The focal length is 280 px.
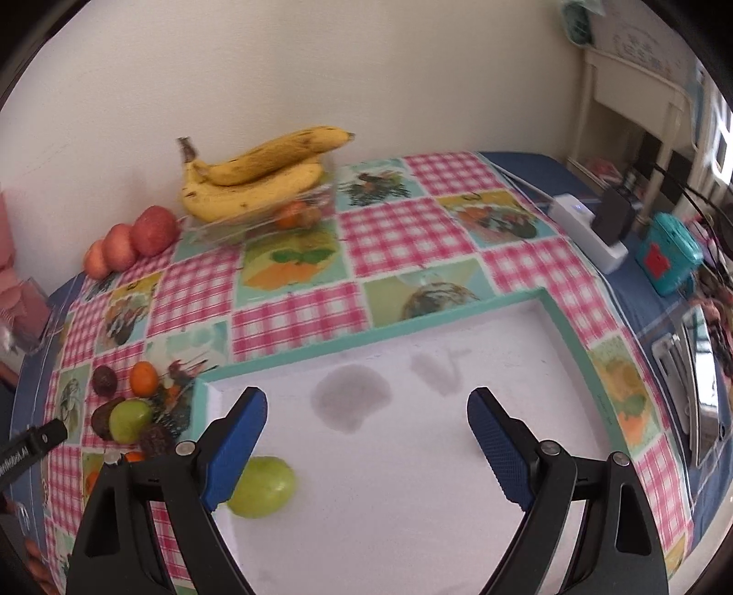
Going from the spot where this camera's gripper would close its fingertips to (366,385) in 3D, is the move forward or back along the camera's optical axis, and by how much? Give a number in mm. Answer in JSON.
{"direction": "forward", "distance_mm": 64}

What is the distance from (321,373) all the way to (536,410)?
6.29 inches

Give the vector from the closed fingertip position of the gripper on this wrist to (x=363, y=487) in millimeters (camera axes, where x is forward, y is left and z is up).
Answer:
(24, 2, -72)

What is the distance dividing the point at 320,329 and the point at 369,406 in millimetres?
74

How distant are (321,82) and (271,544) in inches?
19.16

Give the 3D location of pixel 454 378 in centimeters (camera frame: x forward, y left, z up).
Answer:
(18.9, -6.3, -4.5)

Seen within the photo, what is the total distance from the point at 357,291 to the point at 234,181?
19.5 cm

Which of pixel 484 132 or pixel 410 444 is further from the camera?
pixel 484 132

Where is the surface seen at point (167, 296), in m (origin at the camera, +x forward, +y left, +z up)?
(0.265, 0.228, 0.020)

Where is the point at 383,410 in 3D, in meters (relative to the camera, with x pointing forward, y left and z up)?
(0.182, -0.012, -0.065)

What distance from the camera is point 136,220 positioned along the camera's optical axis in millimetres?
292

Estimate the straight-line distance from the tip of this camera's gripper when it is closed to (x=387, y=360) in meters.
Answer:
0.075

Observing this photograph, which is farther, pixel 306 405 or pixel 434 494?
pixel 306 405

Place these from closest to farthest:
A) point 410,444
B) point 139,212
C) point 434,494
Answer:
point 434,494
point 410,444
point 139,212

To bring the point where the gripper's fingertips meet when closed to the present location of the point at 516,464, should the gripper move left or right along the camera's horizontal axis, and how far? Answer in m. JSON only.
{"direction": "right", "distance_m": 0.043}

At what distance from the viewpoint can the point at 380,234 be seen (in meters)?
0.275

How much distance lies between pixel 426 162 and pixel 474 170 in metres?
0.072

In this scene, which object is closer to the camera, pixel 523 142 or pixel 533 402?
pixel 533 402

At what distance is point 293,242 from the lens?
287mm

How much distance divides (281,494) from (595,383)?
0.219m

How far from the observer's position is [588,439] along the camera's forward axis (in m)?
0.143

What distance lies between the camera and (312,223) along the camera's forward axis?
0.951 feet

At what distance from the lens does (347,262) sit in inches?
10.06

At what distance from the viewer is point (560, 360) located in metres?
0.182

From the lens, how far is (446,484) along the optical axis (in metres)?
0.148

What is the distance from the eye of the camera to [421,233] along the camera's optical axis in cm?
26.8

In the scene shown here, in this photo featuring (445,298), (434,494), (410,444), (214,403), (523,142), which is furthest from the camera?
(523,142)
